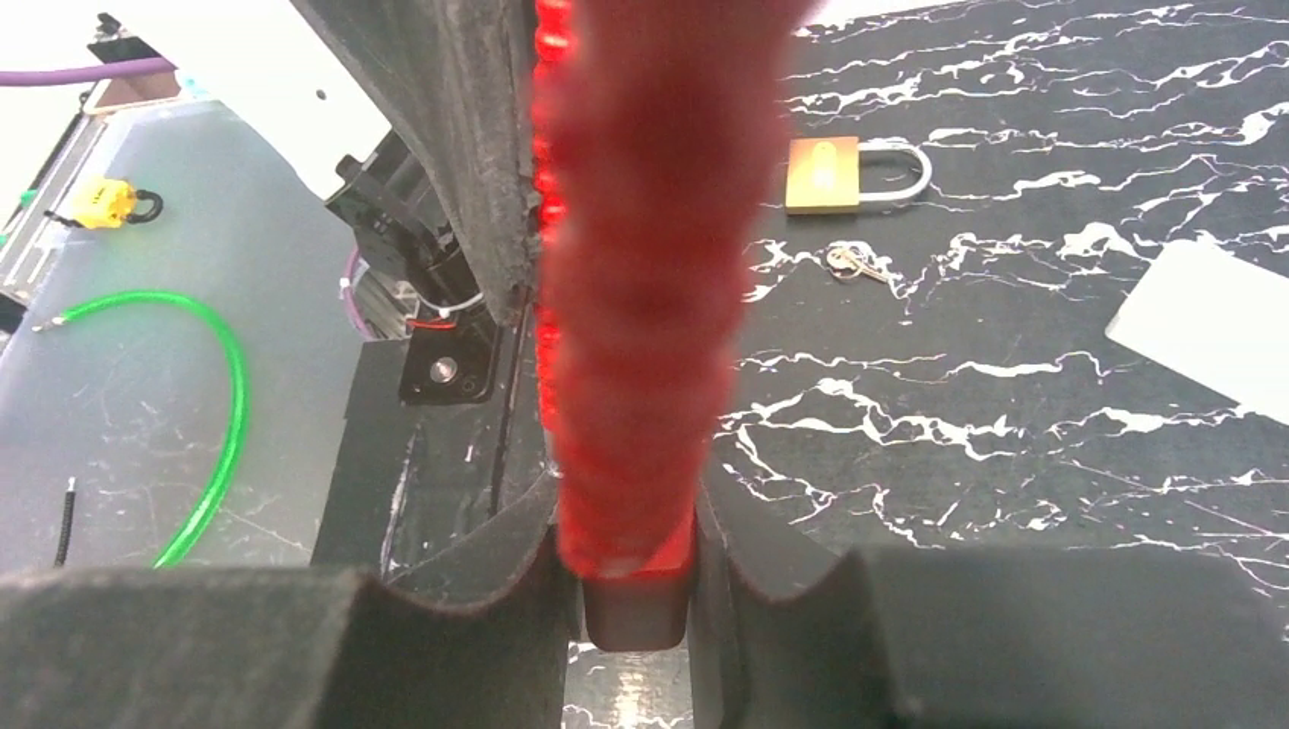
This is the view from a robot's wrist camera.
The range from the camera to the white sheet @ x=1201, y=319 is 35.9 cm.
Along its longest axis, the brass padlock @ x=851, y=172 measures 9.9 cm.
